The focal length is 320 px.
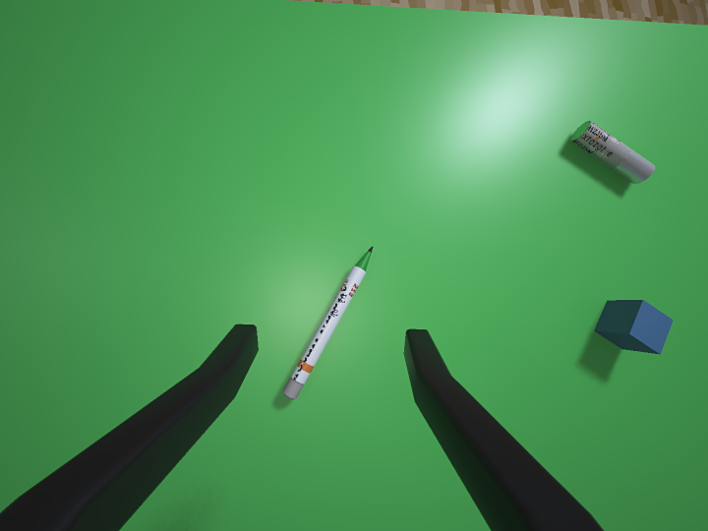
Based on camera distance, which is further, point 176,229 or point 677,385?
point 677,385

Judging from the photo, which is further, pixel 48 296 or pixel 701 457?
pixel 701 457

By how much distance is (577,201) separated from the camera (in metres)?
0.263

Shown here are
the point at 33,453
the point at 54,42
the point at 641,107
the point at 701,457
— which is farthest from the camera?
the point at 641,107

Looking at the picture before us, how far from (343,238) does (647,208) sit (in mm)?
261

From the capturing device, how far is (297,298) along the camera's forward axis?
0.715ft

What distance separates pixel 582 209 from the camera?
26.3 centimetres

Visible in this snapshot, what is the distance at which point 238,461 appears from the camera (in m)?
0.200

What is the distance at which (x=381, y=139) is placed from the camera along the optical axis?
0.242 m

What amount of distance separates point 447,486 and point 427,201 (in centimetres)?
19.9

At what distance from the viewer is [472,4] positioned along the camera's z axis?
3.704 feet

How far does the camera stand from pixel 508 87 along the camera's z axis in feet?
0.873

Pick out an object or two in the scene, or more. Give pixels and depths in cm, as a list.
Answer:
- pen (326,327): 20.9 cm
- battery (613,152): 25.6 cm
- block (634,325): 22.6 cm

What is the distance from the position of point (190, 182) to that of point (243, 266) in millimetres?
67

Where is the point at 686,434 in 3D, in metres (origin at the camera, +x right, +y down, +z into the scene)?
(0.261, 0.132, 0.253)

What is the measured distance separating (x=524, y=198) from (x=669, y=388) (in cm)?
18.9

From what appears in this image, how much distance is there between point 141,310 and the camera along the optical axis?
7.94 inches

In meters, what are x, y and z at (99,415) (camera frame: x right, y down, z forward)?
(-0.150, 0.089, 0.191)
